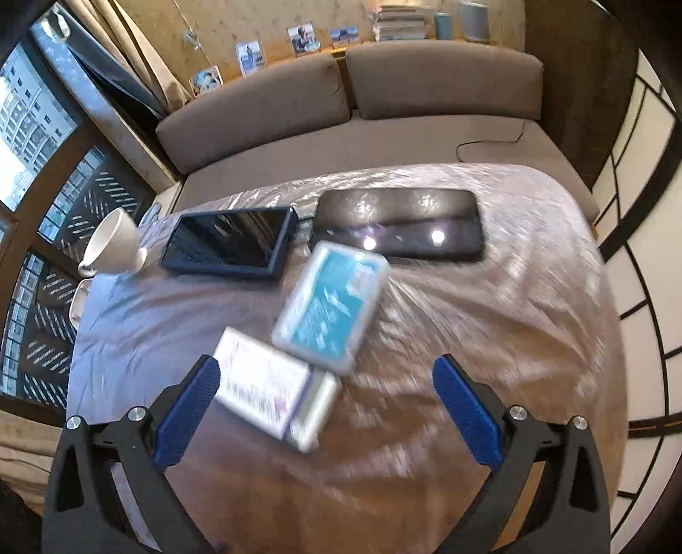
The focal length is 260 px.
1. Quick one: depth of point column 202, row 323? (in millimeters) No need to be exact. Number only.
200
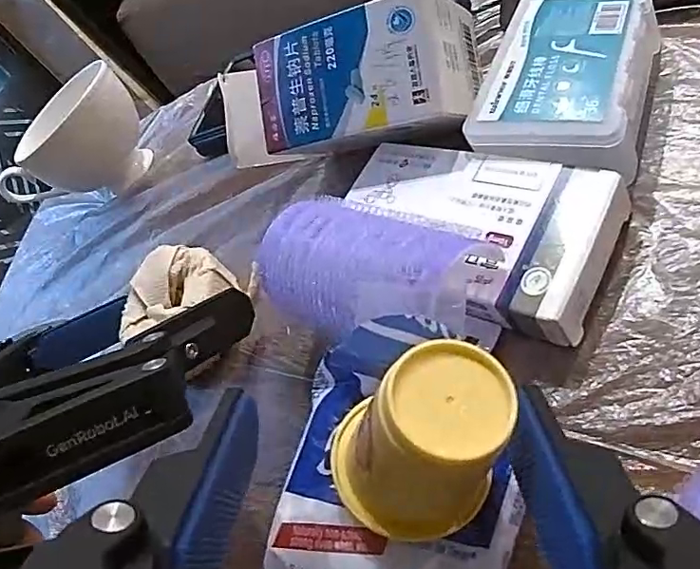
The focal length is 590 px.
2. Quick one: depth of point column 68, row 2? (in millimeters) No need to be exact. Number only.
1220
